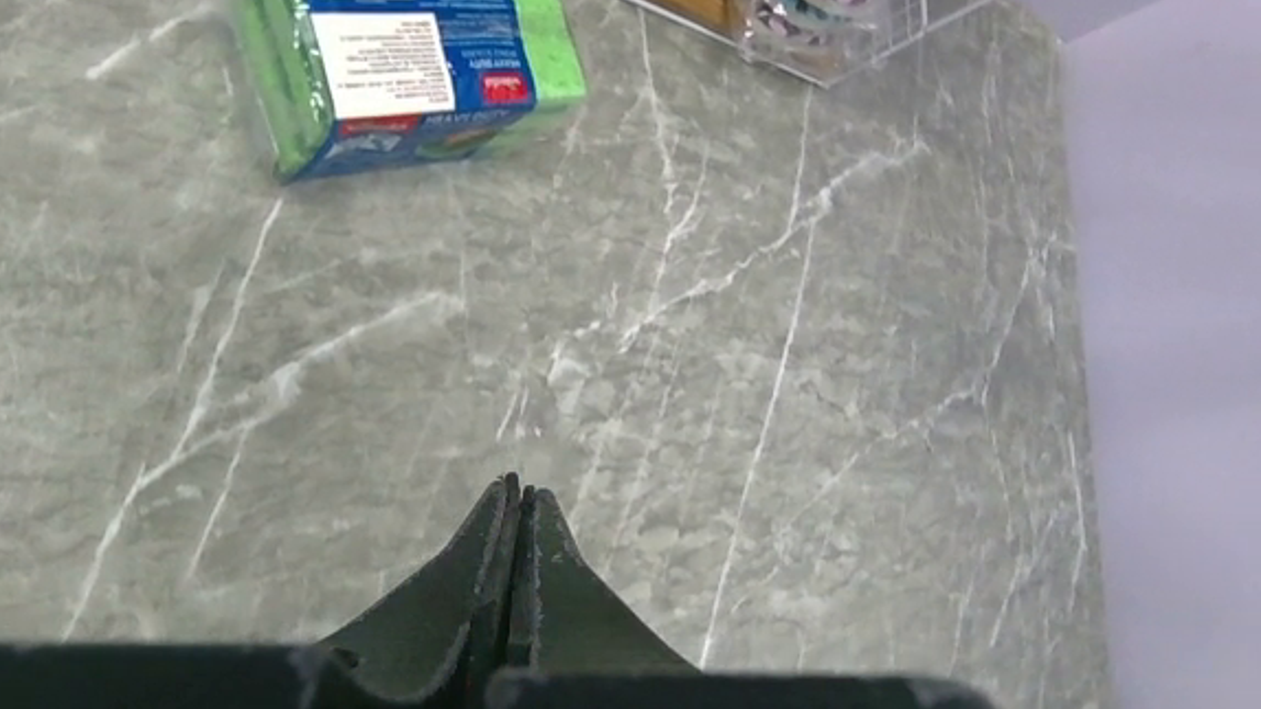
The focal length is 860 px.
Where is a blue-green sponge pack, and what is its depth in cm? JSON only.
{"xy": [398, 44], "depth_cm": 31.1}
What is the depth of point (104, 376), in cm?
30.1
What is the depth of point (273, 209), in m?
0.345
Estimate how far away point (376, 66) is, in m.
0.306
